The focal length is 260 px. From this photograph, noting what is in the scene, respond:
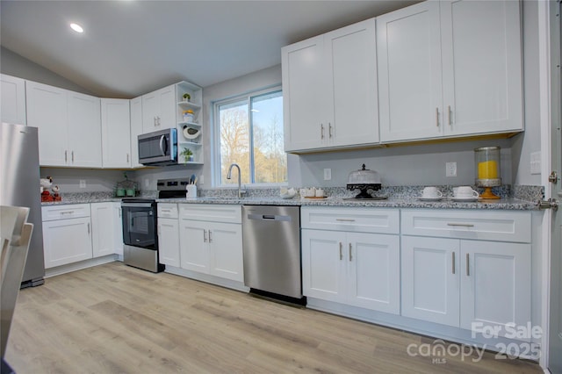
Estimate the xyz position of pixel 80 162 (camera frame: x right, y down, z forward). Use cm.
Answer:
(-281, -34, 360)

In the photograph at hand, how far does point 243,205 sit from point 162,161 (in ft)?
5.62

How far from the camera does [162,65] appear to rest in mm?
3297

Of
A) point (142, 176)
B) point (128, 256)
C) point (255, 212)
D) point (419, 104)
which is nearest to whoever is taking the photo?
point (419, 104)

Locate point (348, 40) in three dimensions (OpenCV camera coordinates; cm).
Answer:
(57, -125, 219)

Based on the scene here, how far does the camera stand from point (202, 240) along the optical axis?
2756mm

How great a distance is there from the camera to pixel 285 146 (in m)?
2.54

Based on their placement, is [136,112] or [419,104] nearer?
[419,104]

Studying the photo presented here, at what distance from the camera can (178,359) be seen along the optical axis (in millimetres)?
1572

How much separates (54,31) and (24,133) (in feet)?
4.20

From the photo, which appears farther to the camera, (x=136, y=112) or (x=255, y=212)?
(x=136, y=112)

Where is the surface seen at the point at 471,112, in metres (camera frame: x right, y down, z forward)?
(1.34, -0.52, 1.80)

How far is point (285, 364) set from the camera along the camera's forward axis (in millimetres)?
1497

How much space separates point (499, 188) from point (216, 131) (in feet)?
10.3

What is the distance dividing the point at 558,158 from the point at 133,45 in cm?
393

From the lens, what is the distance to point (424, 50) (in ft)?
6.30

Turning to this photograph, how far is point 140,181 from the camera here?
4371 millimetres

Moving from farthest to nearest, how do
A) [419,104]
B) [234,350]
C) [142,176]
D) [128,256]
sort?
[142,176] > [128,256] > [419,104] > [234,350]

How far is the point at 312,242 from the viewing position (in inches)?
82.4

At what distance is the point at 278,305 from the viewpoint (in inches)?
87.9

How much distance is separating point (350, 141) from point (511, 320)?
157cm

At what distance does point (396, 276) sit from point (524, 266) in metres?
0.69
